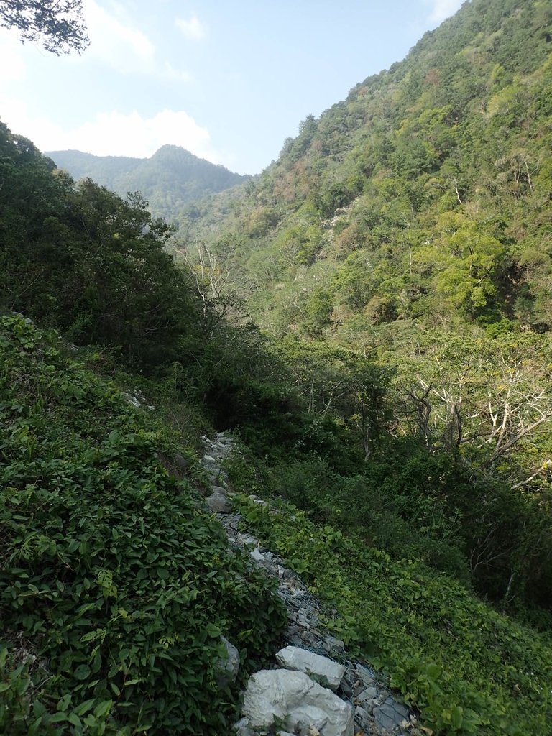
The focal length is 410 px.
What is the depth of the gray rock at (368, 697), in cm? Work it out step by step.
Endpoints: (356, 696), (378, 696)
Actual size ≈ 14.9 cm
Size in the image = 378 − 356 = 22 px
Distance = focal length × actual size / size in the image = 410 × 14.9 / 22 = 277.7 cm
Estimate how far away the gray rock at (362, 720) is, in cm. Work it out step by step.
Endpoints: (358, 705), (358, 735)
Actual size ≈ 19.6 cm
Size in the image = 735 − 705 = 30 px
Distance = focal length × actual size / size in the image = 410 × 19.6 / 30 = 267.9 cm
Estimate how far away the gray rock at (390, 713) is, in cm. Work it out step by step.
Endpoints: (376, 725), (403, 705)
Actual size ≈ 22.1 cm
Size in the image = √((403 − 376)² + (725 − 705)²) = 34 px
Distance = focal length × actual size / size in the image = 410 × 22.1 / 34 = 266.5 cm
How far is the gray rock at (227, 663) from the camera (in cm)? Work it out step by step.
Endpoints: (228, 640), (222, 685)
Actual size ≈ 27.0 cm
Size in the image = √((228 − 222)² + (685 − 640)²) = 45 px
Distance = focal length × actual size / size in the image = 410 × 27.0 / 45 = 246.0 cm
